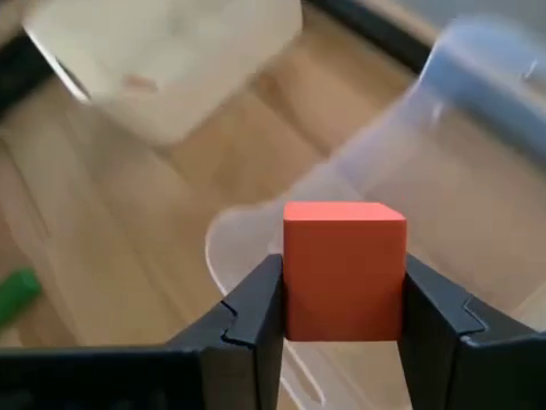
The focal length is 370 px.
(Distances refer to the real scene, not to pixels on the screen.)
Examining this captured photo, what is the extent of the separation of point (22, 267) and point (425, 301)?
354mm

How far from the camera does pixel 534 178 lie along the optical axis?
0.229 m

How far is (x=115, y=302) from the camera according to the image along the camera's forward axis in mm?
287

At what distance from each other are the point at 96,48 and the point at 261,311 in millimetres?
362

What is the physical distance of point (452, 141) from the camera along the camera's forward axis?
256 millimetres

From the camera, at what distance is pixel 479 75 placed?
21.5 centimetres

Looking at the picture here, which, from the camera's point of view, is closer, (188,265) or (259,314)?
(259,314)

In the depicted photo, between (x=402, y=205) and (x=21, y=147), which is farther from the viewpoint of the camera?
(x=21, y=147)

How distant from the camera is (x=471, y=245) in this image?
0.226 meters

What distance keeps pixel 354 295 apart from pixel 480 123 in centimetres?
22.4

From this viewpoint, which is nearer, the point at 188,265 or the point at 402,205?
the point at 402,205

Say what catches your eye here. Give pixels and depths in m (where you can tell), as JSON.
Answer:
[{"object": "red-orange block", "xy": [344, 271], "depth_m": 0.085}, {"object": "clear tub", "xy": [520, 205]}]

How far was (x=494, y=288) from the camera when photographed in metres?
0.213

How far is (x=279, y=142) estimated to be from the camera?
300 millimetres

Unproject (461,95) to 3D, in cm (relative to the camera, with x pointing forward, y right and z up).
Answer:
(24.0, 12.7, 7.4)

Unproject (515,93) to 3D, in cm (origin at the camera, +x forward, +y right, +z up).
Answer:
(20.6, 14.2, 6.5)

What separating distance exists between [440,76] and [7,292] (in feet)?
1.176

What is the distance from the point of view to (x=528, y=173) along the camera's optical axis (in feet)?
0.759
